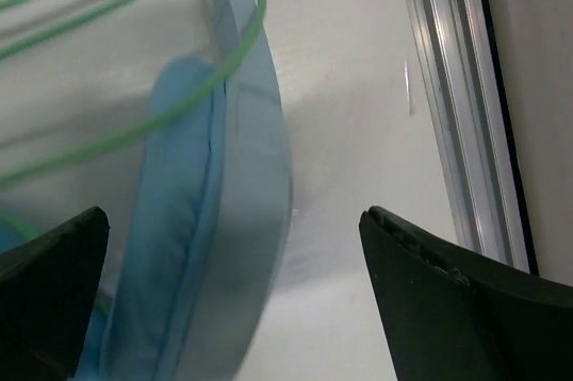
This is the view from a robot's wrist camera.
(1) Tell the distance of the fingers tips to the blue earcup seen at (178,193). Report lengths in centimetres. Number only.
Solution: 2.6
